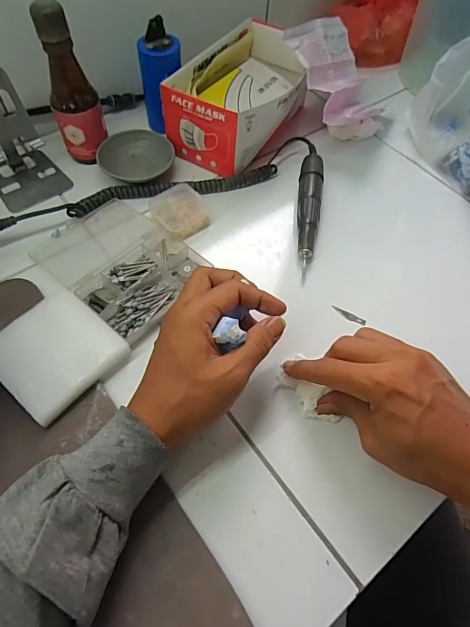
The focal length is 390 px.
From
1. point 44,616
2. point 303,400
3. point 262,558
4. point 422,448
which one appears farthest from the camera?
point 303,400

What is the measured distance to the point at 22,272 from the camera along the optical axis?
0.400 m

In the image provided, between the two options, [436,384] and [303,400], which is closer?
[436,384]

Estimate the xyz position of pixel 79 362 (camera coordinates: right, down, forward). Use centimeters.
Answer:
(-13.4, 4.2, 33.9)

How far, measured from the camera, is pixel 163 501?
0.300 metres

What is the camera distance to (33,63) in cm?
47.4

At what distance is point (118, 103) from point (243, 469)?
0.492 metres

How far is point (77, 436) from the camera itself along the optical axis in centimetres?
31.9

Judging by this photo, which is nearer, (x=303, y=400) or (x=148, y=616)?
(x=148, y=616)

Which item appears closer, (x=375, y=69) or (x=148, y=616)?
(x=148, y=616)

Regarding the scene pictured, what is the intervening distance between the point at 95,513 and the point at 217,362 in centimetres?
12.1

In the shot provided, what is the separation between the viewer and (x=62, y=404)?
0.320 metres

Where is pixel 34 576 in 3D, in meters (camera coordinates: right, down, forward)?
(-0.111, 0.145, 0.217)

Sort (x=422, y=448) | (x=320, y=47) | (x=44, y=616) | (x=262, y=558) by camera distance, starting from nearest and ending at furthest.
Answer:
(x=44, y=616) → (x=422, y=448) → (x=262, y=558) → (x=320, y=47)

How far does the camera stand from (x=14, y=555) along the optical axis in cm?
21.9

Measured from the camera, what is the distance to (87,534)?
240 mm

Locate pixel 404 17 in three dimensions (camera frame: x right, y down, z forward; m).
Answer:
(0.259, -0.450, 0.600)

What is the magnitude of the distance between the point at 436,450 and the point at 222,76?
0.498 meters

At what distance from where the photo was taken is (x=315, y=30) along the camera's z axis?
506 millimetres

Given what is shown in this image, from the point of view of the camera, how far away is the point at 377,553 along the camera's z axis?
0.959 ft

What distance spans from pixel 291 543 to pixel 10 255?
1.245ft

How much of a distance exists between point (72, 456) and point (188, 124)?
1.218 ft

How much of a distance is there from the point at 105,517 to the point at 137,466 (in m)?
0.035
